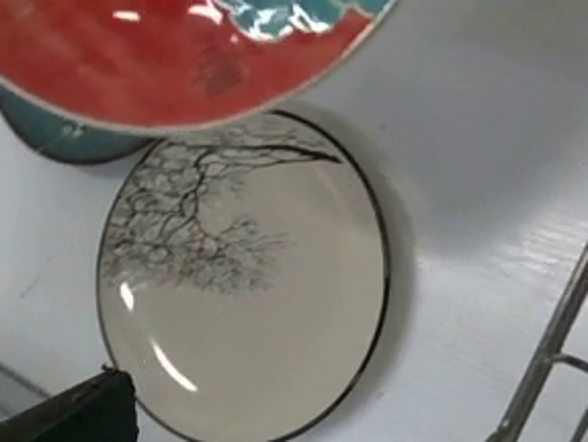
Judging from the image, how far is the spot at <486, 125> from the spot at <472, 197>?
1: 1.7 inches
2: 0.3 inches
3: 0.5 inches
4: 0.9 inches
1
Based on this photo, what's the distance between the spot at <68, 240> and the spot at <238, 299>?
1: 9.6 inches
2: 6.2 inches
2
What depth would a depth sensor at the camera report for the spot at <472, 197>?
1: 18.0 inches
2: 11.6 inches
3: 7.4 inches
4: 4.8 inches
1
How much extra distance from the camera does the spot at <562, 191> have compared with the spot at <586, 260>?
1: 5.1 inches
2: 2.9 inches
1
